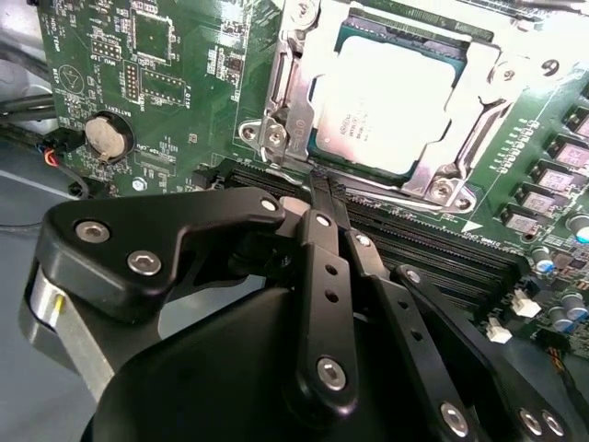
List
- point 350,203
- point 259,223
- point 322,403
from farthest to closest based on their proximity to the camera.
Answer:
point 350,203 > point 259,223 > point 322,403

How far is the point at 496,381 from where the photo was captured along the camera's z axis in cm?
8.4

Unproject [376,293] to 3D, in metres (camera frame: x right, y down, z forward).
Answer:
(0.022, 0.019, 0.095)

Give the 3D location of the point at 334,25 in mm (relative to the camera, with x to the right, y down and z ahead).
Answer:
(14, -64, 119)

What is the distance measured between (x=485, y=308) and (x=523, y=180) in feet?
0.206

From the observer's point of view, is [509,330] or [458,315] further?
[509,330]

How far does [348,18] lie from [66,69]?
125 mm

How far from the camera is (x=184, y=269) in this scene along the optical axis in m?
0.093

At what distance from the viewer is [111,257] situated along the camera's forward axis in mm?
68

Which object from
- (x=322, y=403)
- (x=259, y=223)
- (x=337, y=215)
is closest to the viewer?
(x=322, y=403)

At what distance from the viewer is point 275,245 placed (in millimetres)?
110

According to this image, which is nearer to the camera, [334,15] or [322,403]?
[322,403]

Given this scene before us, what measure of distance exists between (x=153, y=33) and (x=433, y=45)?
0.342 ft

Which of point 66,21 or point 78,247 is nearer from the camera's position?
point 78,247

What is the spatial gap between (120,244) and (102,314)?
1.3 cm

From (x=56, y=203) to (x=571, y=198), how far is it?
23.6 cm

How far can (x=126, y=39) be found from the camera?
14.5 cm

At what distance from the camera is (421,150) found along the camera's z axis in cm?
13.6

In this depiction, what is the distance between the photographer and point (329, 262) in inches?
3.72

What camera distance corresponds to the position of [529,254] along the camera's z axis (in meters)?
0.157

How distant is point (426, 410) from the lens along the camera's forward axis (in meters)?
0.064

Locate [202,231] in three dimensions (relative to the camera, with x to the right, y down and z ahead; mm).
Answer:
(-22, 3, 89)

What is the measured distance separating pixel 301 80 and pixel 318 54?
0.43 inches
